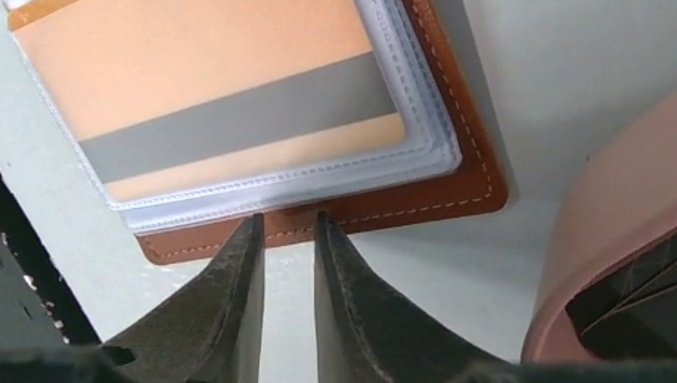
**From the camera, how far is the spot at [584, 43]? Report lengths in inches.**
4.5 in or so.

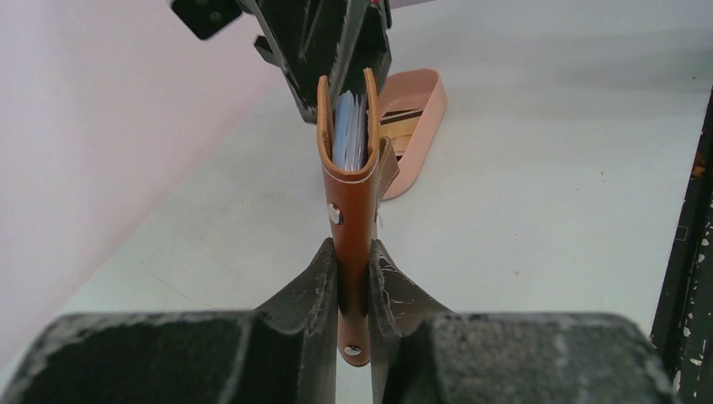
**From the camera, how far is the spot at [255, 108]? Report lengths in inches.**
29.5 in or so.

